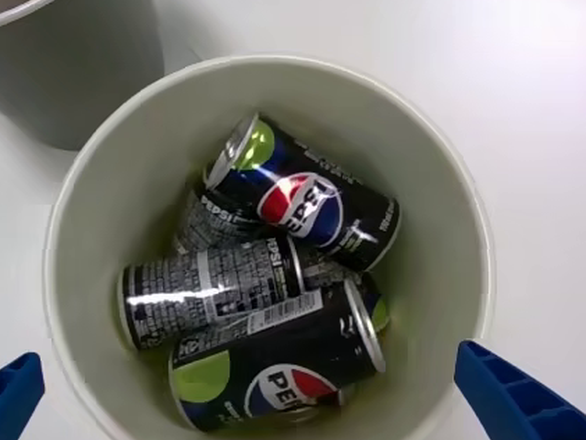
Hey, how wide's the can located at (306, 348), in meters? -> 0.052
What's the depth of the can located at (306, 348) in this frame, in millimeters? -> 273
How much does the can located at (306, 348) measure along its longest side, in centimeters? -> 10.9
